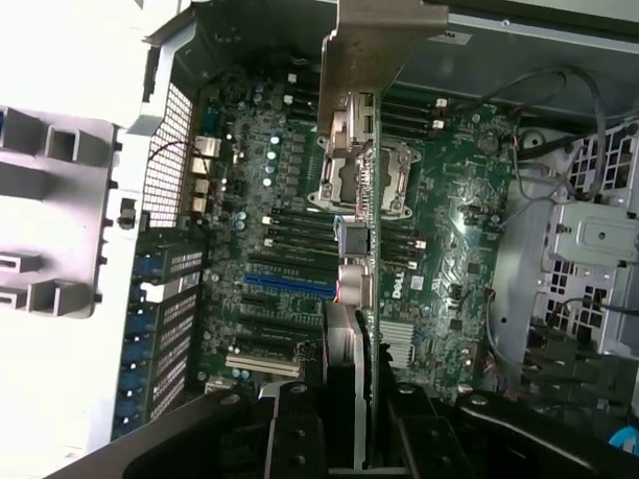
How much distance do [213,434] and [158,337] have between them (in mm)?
236

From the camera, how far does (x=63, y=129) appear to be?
0.38 m

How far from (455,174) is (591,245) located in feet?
0.44

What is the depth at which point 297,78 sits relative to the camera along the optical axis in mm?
390

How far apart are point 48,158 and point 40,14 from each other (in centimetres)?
14.9

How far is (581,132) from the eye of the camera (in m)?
0.42

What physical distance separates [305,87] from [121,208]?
0.22 metres

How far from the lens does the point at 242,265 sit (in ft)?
1.33

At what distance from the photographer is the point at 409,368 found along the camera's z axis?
0.41 meters

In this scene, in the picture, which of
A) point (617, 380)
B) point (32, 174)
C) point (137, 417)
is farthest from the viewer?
point (32, 174)

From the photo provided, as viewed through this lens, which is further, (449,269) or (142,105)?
(449,269)

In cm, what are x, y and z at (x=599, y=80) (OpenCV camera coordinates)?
(21.7, -12.3, 31.4)

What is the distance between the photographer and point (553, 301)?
403mm

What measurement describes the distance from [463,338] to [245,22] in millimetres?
343

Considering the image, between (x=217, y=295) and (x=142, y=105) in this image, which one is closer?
(x=142, y=105)

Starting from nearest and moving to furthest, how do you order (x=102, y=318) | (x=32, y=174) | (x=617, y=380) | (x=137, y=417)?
(x=102, y=318), (x=137, y=417), (x=617, y=380), (x=32, y=174)

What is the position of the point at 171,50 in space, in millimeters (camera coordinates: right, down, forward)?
(-97, -124, 268)

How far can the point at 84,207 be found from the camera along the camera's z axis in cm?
41.9

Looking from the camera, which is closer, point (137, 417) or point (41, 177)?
point (137, 417)

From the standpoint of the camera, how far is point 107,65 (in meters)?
0.42

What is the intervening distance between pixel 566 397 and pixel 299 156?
1.030ft

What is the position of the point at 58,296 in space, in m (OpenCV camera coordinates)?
(-0.245, 0.054, 0.383)

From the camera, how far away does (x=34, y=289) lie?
0.39 meters
